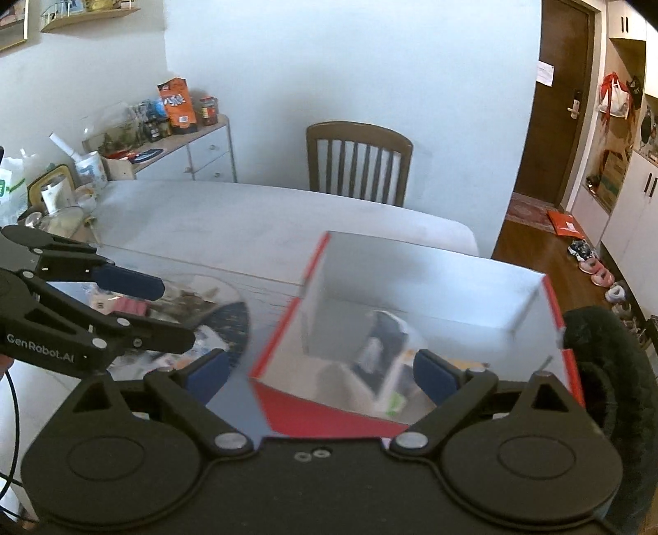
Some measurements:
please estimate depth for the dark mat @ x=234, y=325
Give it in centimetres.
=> 39.1 cm
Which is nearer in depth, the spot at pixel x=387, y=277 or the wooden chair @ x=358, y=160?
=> the spot at pixel x=387, y=277
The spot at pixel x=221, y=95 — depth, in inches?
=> 45.9 in
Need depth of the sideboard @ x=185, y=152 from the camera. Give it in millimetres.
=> 1036 mm
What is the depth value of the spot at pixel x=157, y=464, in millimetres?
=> 44 mm
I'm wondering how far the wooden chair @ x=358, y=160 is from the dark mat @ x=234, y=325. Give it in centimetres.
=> 102.3 cm
